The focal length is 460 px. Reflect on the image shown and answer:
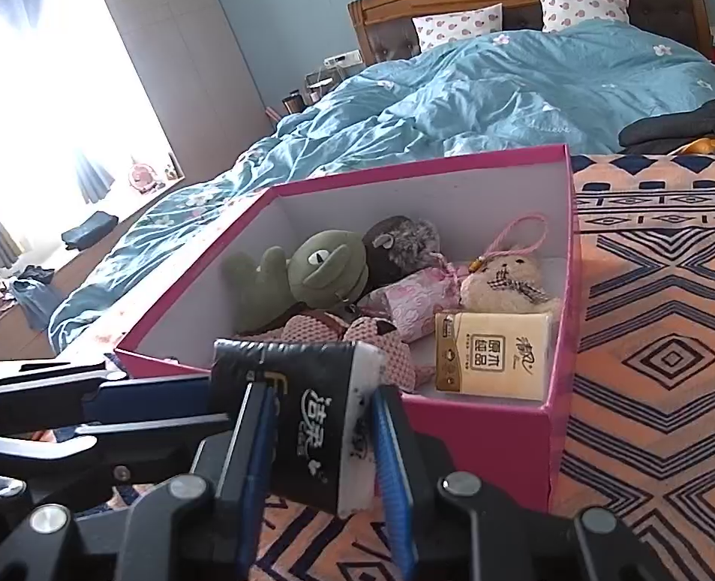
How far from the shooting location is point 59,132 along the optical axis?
206.9 centimetres

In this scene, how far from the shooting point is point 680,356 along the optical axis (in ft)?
0.83

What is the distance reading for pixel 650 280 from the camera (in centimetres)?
31.6

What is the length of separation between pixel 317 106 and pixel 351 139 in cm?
62.2

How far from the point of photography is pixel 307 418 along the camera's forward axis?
12.0cm

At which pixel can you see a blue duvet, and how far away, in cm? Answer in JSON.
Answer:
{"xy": [488, 105], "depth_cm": 107.0}

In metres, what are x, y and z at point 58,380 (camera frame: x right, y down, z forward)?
(-0.116, 0.036, 0.150)

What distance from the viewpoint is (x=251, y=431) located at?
0.10 meters

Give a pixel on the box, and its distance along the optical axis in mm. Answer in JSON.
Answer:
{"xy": [488, 450], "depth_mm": 182}

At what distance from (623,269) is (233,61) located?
2.93 metres

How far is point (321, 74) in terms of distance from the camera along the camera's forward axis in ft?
8.06

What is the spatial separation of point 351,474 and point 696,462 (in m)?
0.22

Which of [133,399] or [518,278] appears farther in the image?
[518,278]

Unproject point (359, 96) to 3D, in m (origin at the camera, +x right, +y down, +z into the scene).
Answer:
(0.018, -0.753, 1.688)

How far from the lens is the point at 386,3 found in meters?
2.01

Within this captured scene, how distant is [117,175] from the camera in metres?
2.39

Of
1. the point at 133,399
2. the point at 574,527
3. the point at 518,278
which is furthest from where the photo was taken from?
the point at 518,278

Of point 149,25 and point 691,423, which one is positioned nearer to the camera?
point 691,423

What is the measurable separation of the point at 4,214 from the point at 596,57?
9.041 feet

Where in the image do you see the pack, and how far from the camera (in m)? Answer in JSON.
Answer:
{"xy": [308, 413], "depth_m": 0.121}
